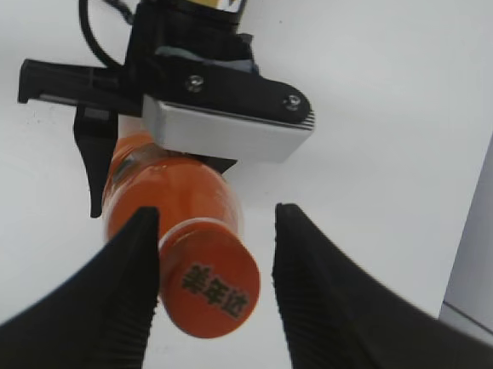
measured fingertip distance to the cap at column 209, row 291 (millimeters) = 16
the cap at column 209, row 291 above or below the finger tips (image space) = below
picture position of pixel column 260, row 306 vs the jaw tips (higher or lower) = lower
